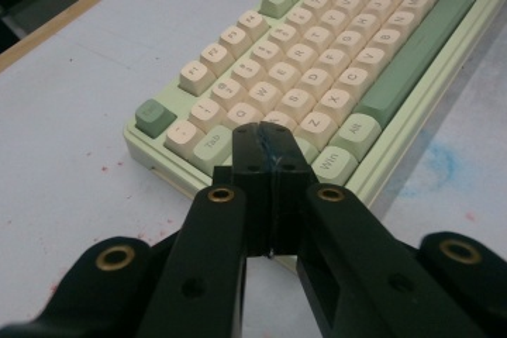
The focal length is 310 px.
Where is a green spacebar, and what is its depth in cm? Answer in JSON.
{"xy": [383, 97], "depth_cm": 15.6}
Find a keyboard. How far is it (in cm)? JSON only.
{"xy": [338, 68], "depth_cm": 17.5}
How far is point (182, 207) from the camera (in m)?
0.181
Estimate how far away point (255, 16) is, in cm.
20.7
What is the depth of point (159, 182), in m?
0.196
